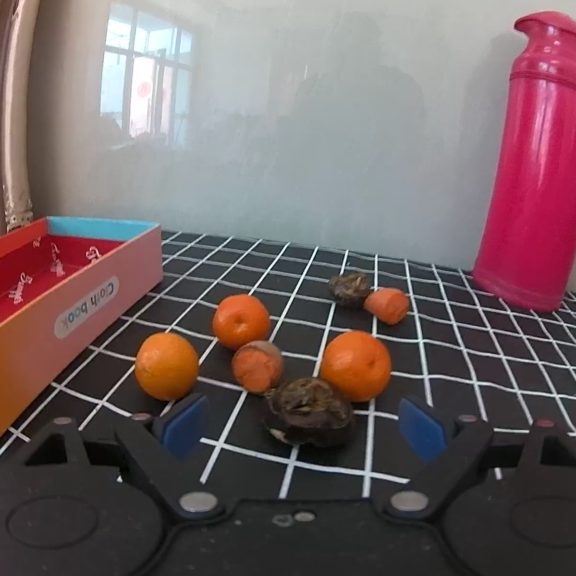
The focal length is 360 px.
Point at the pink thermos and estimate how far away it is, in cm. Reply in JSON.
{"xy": [550, 161], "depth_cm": 31.0}
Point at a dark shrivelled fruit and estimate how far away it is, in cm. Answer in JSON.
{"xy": [310, 413], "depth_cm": 17.2}
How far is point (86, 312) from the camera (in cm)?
22.4
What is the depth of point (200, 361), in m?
0.24
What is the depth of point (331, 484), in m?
0.16
